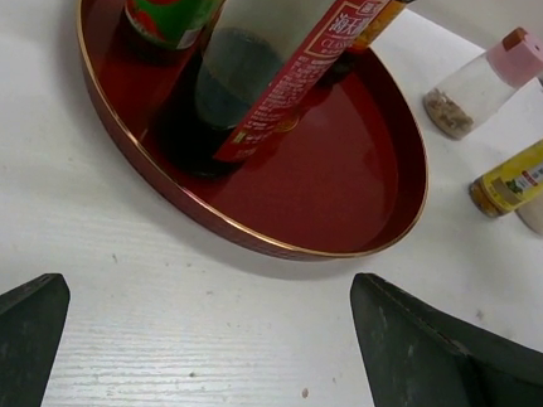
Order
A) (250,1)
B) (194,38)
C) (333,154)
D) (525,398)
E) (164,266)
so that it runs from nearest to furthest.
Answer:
(525,398)
(250,1)
(164,266)
(194,38)
(333,154)

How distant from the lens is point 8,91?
0.886 feet

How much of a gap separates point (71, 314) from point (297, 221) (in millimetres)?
167

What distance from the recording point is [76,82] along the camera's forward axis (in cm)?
30.1

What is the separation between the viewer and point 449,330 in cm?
9.7

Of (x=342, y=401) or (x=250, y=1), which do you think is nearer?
(x=250, y=1)

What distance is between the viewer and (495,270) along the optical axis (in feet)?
1.511

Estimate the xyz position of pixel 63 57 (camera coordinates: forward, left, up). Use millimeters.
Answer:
(305, 132, 93)

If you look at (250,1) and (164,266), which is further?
(164,266)

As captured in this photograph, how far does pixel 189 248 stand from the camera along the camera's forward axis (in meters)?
0.284

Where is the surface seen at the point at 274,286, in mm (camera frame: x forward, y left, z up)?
(306, -1, -52)

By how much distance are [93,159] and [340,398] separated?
0.203 meters

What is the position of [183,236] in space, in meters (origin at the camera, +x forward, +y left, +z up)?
(0.286, 0.052, -0.019)

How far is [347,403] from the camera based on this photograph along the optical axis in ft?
0.954

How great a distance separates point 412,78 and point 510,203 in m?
0.178

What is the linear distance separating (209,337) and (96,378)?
6.6cm

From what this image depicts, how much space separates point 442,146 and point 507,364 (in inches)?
18.73

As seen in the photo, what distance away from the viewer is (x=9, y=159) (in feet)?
0.817

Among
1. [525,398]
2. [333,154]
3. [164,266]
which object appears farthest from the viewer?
[333,154]

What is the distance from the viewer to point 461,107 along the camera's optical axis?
0.525m

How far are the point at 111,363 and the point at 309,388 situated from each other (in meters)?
0.117

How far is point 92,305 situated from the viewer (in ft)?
0.769

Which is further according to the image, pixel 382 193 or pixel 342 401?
pixel 382 193
